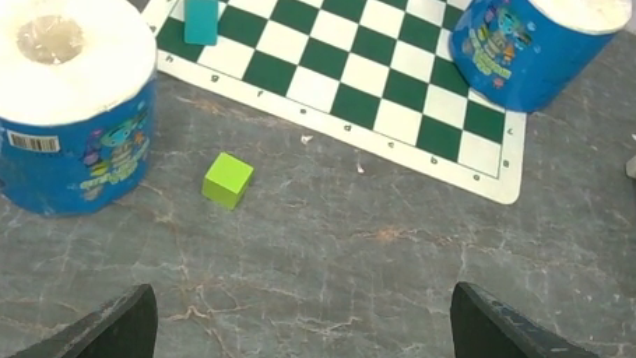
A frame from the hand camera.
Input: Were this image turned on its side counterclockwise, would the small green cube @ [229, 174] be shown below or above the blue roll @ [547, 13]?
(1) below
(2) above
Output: (1) below
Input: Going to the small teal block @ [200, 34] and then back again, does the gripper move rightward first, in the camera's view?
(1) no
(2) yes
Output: (1) no
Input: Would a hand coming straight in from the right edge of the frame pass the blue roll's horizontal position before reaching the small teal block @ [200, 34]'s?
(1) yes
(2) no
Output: (1) yes
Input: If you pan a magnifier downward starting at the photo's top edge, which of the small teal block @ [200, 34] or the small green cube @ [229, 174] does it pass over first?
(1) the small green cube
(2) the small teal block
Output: (2) the small teal block
